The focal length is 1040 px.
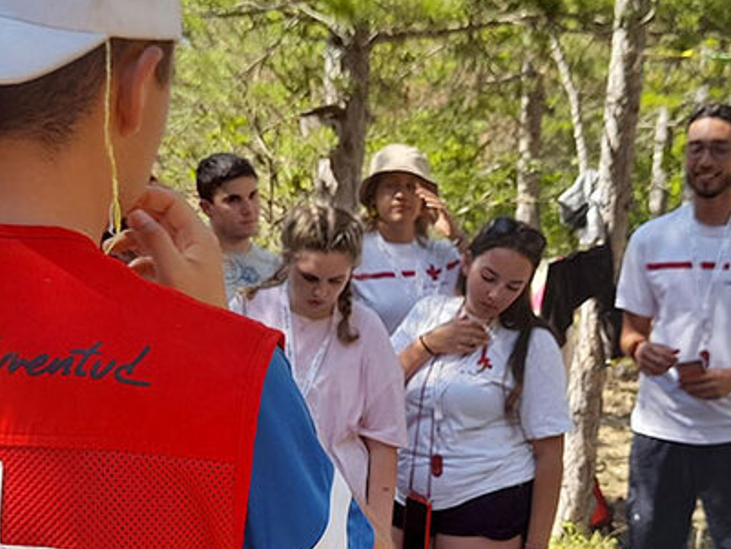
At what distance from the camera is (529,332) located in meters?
3.58

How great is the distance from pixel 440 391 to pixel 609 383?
8.05 metres

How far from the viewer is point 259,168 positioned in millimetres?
7604

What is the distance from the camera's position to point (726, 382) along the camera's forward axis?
377cm

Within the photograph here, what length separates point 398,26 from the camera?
5.63 m

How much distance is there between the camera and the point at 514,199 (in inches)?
418

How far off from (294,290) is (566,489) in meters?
3.25

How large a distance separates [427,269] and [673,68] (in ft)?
19.7

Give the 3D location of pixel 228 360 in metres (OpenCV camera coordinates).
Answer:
(-0.13, 0.08, 1.02)

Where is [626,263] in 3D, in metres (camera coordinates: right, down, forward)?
(1.05, -0.04, 4.21)

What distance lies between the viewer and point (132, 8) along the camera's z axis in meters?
1.11

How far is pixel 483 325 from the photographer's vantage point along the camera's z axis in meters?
3.57

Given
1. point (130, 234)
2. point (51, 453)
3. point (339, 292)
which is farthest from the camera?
point (339, 292)

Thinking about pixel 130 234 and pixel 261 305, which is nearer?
pixel 130 234

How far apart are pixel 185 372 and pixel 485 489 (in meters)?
2.58

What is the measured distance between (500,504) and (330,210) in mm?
1127

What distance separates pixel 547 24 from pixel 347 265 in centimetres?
278

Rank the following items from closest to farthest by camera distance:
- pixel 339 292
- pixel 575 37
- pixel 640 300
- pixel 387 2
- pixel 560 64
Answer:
1. pixel 339 292
2. pixel 640 300
3. pixel 387 2
4. pixel 560 64
5. pixel 575 37

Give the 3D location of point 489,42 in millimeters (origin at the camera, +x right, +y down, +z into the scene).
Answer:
(826, -1531, 7090)

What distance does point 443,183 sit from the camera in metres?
11.1

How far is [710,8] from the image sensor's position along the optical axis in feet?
18.1

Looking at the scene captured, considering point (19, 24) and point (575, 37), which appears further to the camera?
point (575, 37)

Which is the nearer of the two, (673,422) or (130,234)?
(130,234)
